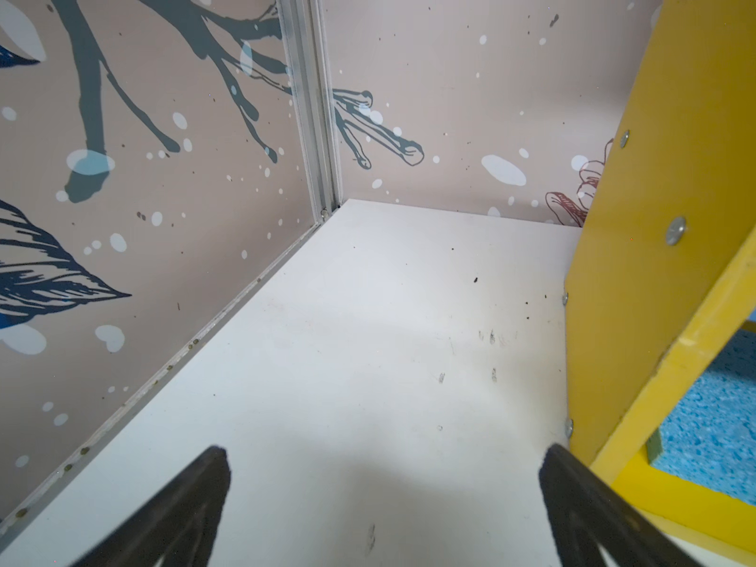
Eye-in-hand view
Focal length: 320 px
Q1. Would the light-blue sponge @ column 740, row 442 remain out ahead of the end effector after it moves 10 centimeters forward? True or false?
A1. false

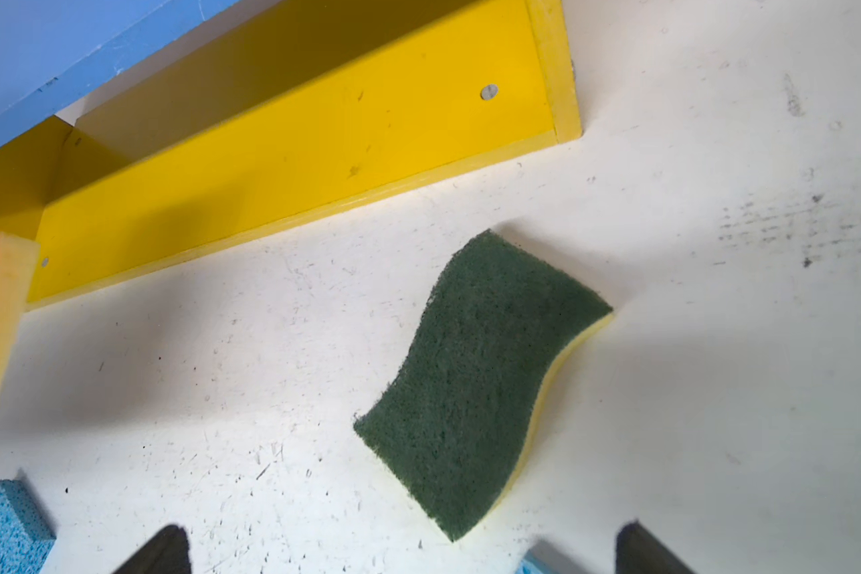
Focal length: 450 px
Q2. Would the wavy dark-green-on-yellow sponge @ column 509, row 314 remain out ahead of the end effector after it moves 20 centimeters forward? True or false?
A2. false

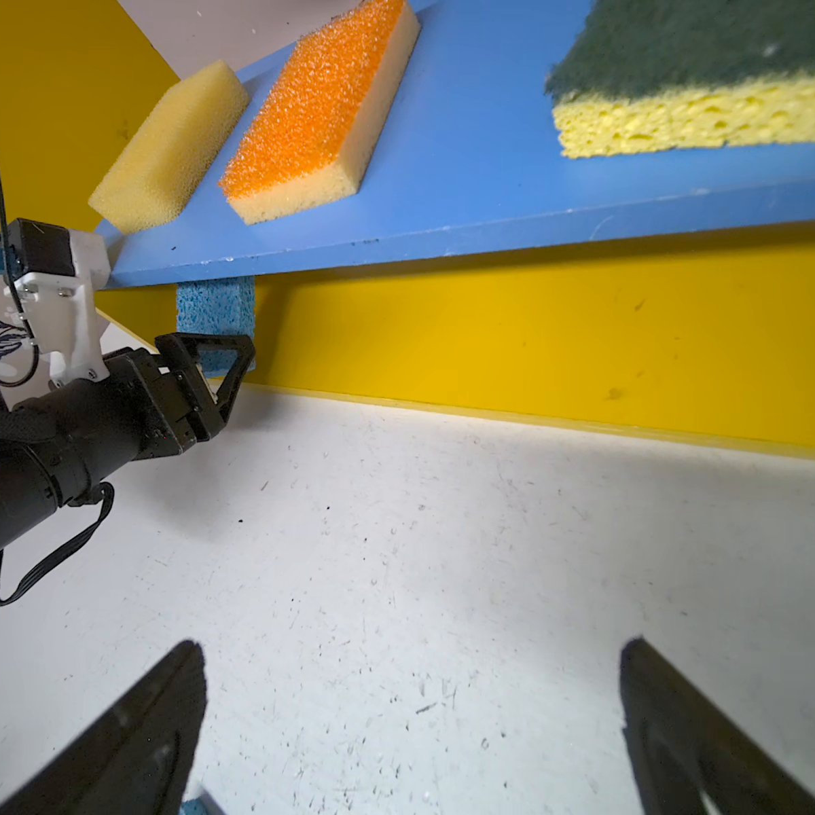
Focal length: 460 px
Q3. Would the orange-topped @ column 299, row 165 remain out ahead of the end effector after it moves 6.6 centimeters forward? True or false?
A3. true

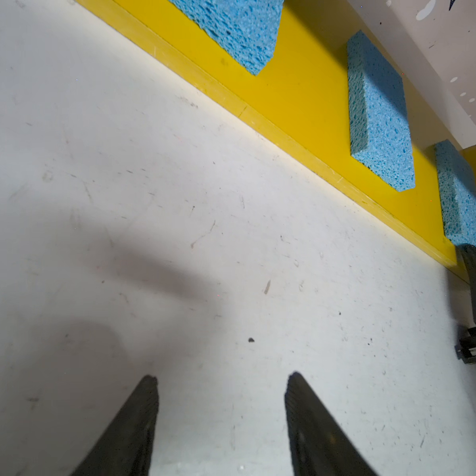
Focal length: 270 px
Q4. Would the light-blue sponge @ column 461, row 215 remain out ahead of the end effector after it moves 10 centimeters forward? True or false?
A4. true

